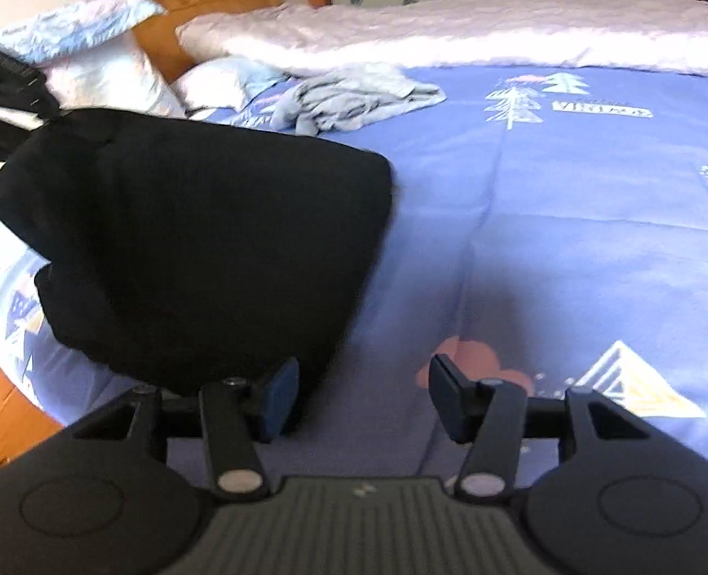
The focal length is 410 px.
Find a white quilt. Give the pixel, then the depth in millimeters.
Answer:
[480, 34], 776 millimeters

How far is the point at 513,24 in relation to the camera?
0.788 metres

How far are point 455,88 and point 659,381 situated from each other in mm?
647

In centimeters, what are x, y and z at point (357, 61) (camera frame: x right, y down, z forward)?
(0.7, -55.0, 89.9)

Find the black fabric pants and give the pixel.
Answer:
(193, 243)

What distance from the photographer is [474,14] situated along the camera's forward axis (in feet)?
3.341

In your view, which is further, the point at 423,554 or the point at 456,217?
the point at 456,217

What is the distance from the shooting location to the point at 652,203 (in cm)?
30.9

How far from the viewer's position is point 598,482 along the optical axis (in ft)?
0.170

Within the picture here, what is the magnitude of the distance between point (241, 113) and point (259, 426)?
90.2 centimetres

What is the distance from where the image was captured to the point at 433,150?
1.586ft

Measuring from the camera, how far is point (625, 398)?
18.2cm

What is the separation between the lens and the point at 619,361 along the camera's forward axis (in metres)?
0.202

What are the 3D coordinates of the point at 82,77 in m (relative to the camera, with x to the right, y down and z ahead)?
(-0.577, -0.433, 0.646)

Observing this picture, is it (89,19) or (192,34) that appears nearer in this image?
(89,19)

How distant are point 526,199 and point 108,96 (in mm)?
839

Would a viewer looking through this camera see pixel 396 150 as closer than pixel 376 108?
Yes

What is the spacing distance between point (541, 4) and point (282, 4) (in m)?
1.236

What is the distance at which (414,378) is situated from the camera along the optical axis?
0.749ft

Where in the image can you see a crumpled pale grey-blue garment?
(348, 100)
